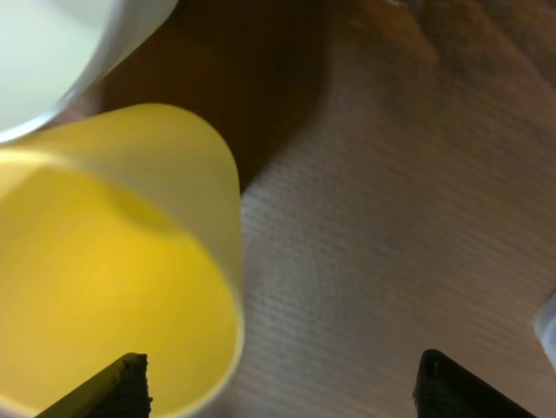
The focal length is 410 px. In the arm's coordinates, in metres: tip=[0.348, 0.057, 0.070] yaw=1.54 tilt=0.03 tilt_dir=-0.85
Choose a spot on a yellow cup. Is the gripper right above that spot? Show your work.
Yellow cup: pixel (58, 258)
Spot straight below the gripper: (276, 215)
Error right in the image ~ -0.070 m
Error up in the image ~ 0.004 m
Image right, in the arm's axes = (cos(yaw), sin(yaw)) = (cos(1.54), sin(1.54)) = (0.031, 1.000)
Image up, in the arm's axes = (-sin(yaw), cos(yaw)) = (-1.000, 0.031)
Move = error right * image right + error up * image up = -0.070 * (0.031, 1.000) + 0.004 * (-1.000, 0.031) = (-0.006, -0.070) m
Goal = tip + move = (0.348, 0.057) + (-0.006, -0.070) = (0.342, -0.013) m
Length of the move = sqrt((-0.006)**2 + (-0.070)**2) = 0.070 m
Lined up (within 0.02 m)? 0.070 >= 0.02, so no
